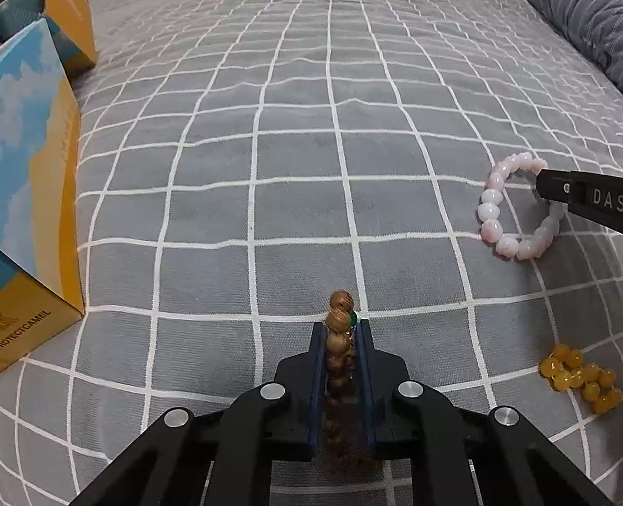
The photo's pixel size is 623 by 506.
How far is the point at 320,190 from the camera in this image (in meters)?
0.157

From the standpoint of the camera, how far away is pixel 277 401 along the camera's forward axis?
6.9 cm

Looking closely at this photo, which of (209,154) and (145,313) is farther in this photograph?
(209,154)

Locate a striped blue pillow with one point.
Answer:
[614,44]

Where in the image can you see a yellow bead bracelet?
(582,379)

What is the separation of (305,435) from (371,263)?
90 millimetres

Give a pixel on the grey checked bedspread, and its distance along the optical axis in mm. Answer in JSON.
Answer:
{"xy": [291, 155], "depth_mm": 169}

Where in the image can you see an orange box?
(68,13)

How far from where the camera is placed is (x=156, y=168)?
0.168 metres

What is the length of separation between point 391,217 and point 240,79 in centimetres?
17.2

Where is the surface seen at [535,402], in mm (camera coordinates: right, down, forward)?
(98, 67, 99)

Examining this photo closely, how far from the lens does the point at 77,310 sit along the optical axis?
0.121 m

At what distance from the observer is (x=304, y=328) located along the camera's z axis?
0.125 meters

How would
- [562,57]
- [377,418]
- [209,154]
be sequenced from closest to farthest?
[377,418]
[209,154]
[562,57]

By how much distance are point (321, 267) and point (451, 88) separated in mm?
199

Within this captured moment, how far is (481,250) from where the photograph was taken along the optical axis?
0.139 meters

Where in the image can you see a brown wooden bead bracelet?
[339,312]

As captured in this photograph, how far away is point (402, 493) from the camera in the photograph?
3.41 inches

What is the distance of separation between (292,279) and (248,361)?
40 millimetres

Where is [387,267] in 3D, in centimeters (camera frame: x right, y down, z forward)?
(3.4, 0.6, 13.7)

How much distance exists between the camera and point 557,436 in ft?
0.290

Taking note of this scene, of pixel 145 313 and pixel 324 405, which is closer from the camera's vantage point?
pixel 324 405
